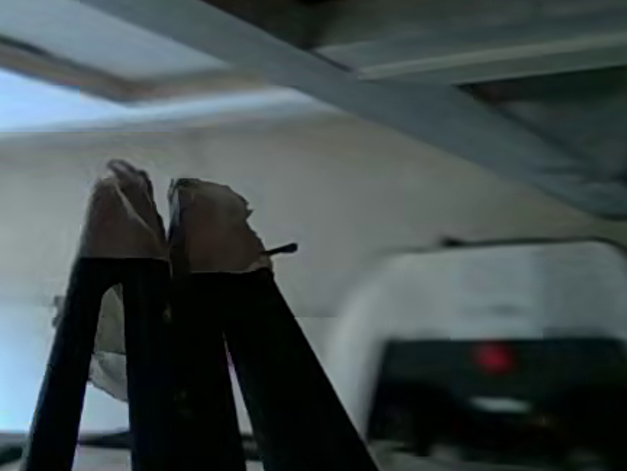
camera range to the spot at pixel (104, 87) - 1.29m
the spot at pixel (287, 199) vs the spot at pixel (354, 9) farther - The spot at pixel (287, 199)
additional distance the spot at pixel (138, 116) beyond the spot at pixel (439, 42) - 1.01m
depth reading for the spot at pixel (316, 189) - 1.52m
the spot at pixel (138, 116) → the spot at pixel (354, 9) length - 1.03m
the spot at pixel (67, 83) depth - 1.22m
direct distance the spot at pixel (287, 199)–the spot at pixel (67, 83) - 0.45m
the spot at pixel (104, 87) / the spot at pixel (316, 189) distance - 0.39m
